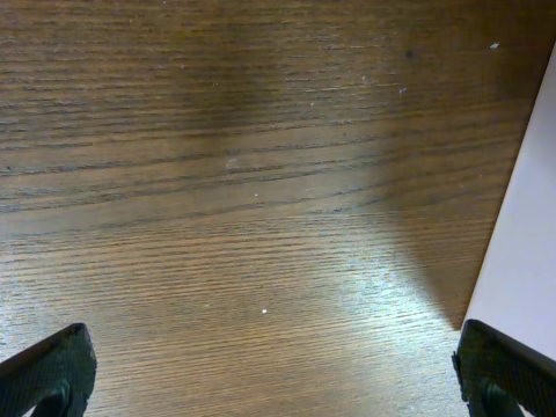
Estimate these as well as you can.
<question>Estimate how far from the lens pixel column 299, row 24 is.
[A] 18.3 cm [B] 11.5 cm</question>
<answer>[B] 11.5 cm</answer>
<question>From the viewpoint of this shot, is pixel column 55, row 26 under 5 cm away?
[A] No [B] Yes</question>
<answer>[A] No</answer>
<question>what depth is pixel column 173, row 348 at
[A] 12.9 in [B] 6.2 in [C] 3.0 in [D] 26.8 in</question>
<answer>[B] 6.2 in</answer>
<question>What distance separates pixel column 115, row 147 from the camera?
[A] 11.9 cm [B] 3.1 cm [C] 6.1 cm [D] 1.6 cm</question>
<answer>[A] 11.9 cm</answer>
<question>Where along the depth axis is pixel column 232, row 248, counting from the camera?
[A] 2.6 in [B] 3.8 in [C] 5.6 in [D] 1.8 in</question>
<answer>[C] 5.6 in</answer>
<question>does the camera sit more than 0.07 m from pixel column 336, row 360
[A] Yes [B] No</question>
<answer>[A] Yes</answer>
